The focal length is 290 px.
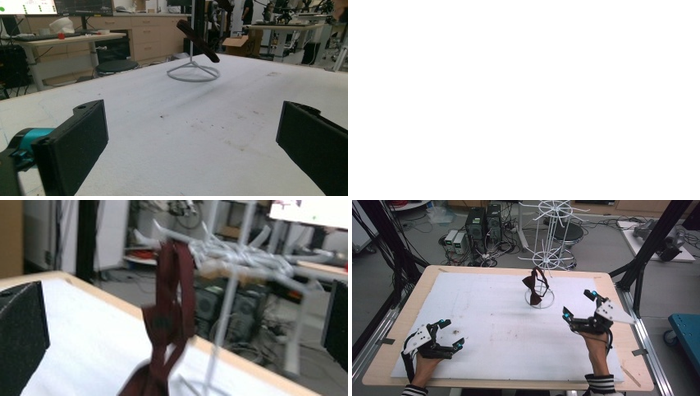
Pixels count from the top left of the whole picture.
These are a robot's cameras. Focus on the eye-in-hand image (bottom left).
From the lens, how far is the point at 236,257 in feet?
0.931

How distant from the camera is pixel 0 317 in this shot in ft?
0.219

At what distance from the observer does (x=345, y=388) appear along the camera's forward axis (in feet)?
5.674

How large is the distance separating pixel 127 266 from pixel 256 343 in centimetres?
175.2

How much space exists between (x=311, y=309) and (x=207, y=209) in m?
2.141

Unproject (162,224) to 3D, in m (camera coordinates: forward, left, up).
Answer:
(3.389, 0.145, 0.872)

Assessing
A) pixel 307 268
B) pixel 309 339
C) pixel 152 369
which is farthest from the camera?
pixel 309 339

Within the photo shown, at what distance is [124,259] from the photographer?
308.2 centimetres

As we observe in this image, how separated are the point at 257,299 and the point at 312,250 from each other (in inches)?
16.28

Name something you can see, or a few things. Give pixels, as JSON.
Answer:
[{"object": "bow tie", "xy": [162, 333]}]

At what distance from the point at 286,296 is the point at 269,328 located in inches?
32.65

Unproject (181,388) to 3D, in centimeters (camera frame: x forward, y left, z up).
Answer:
(41.0, -1.0, -12.4)

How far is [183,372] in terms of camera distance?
442 mm

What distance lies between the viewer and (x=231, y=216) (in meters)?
3.442

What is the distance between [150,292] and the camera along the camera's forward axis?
2613mm

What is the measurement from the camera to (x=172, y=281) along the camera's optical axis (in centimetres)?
27.3

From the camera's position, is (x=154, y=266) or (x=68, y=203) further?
(x=154, y=266)
